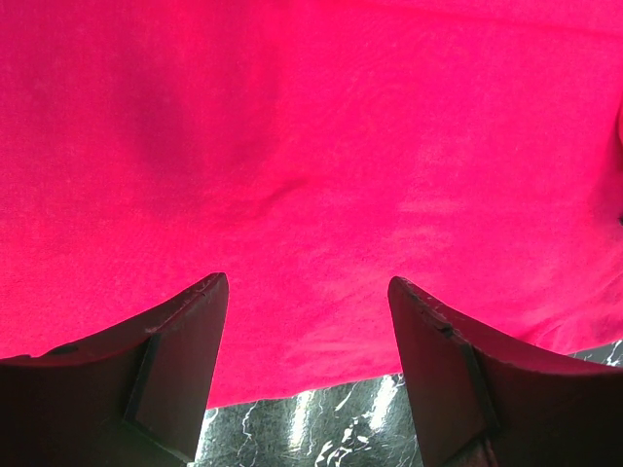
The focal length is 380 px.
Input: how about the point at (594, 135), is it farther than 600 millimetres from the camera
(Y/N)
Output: N.
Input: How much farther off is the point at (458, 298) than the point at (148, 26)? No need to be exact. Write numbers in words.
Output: One hundred thirty-seven millimetres.
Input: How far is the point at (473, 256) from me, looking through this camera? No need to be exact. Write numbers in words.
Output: Two hundred sixty-three millimetres.
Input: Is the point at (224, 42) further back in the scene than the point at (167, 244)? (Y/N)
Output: N.
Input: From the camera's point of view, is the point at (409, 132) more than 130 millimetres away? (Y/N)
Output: Y.
